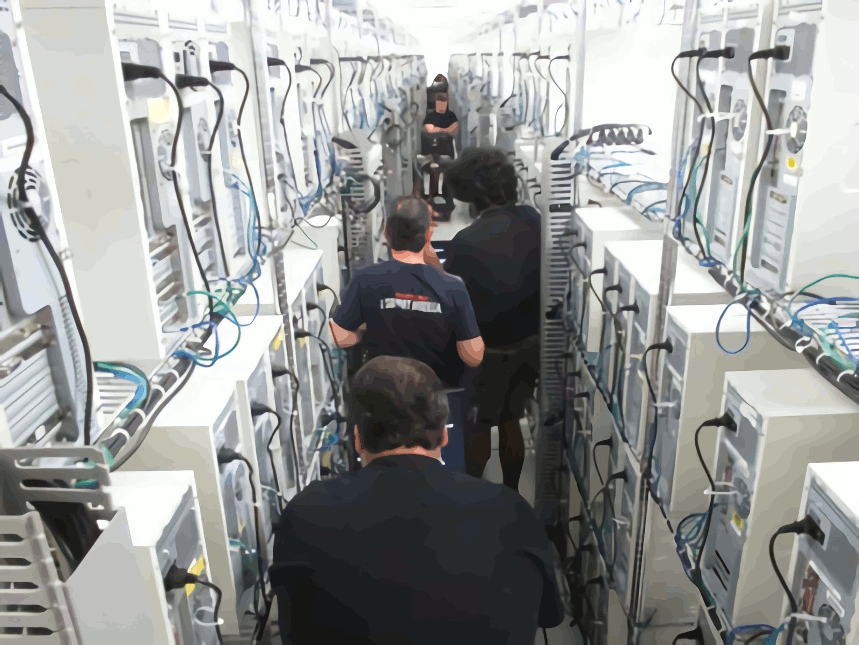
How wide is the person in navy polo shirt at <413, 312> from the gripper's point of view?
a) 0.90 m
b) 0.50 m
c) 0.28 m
b)
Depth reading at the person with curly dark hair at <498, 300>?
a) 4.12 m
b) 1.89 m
a)
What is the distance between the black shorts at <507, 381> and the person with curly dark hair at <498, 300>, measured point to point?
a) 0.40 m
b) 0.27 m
a)
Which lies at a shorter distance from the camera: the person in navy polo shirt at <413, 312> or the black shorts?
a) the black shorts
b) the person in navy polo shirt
b)
